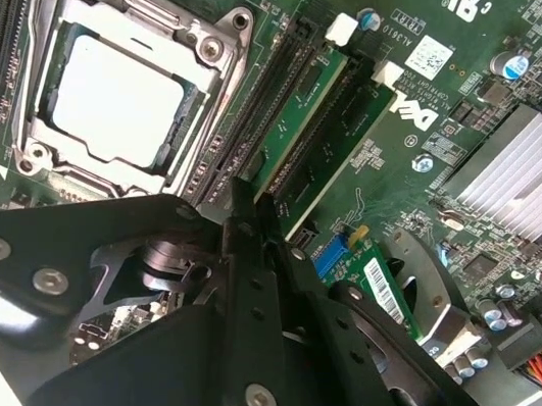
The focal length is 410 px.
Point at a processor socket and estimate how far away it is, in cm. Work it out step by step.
Location: (136, 77)
Edges: (31, 69), (221, 112)
Apparent size = sqrt((221 - 31)^2 + (112 - 69)^2) = 195 px
True size ≈ 7.5 cm
Depth = focal length * true size / apparent size = 410 * 7.5 / 195 = 15.8 cm
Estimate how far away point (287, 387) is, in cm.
6.9
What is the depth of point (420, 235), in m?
0.186
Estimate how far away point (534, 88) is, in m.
0.150
